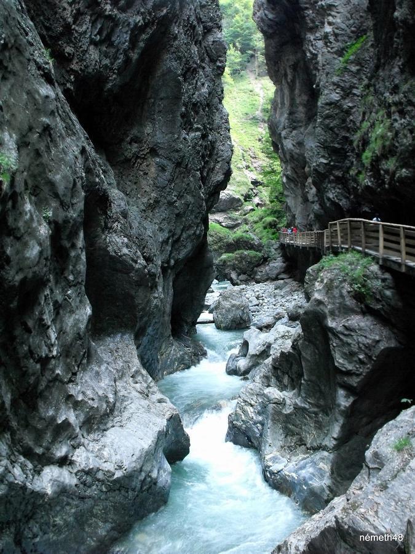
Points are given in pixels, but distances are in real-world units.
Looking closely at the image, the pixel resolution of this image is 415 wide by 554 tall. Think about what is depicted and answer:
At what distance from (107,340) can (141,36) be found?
951 cm

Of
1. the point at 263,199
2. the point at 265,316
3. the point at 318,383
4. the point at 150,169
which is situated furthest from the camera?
the point at 263,199

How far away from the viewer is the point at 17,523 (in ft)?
19.5

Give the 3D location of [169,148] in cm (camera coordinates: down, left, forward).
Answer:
(-474, 138, 1484)

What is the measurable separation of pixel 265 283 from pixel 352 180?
672 inches

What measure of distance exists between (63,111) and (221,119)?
539 inches

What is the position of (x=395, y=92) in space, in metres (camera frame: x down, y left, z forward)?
(-6.12, -6.21, 13.37)

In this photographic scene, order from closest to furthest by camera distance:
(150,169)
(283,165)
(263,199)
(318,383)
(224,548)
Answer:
(224,548) < (318,383) < (150,169) < (283,165) < (263,199)

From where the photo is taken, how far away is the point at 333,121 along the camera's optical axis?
729 inches

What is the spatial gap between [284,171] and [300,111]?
19.0ft

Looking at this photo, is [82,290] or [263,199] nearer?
[82,290]

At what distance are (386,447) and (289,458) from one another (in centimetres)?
441

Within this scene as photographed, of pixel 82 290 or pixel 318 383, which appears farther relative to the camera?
pixel 318 383

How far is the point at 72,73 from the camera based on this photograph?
35.4 ft

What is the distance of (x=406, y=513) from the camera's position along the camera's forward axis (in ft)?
15.5

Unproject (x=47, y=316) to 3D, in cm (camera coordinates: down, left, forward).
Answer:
(64, 263, 664)

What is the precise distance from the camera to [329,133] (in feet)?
61.3

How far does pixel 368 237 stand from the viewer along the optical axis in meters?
13.5

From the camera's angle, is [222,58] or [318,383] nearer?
[318,383]

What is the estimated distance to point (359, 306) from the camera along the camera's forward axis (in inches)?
376

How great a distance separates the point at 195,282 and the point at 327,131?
9929 mm

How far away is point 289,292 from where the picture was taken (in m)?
29.3

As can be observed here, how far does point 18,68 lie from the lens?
6285 millimetres
